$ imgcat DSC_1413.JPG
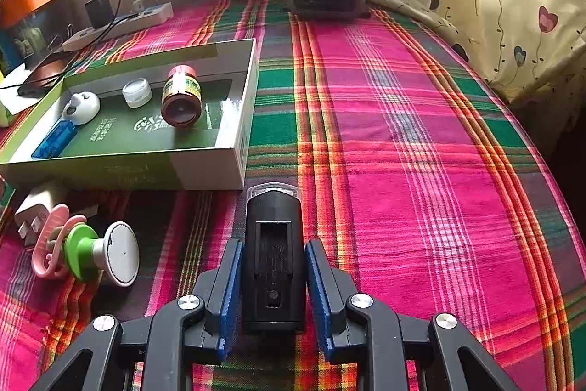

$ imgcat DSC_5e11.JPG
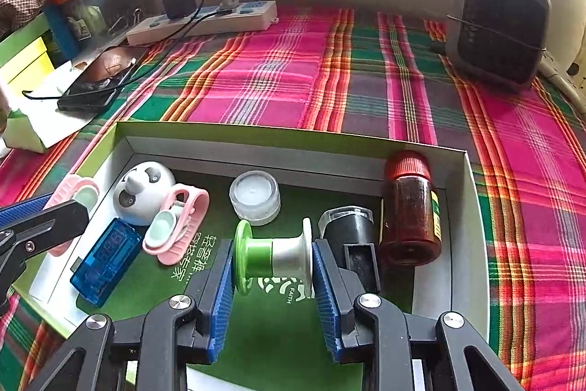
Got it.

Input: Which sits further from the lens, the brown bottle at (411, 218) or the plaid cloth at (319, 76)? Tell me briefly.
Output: The plaid cloth is deeper.
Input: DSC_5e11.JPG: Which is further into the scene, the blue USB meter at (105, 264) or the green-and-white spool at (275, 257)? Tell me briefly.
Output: The blue USB meter is more distant.
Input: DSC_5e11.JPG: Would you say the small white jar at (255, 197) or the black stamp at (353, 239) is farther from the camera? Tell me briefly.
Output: The small white jar lies farther out.
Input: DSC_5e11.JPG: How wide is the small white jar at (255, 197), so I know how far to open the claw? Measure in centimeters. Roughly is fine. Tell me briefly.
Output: 3 cm wide.
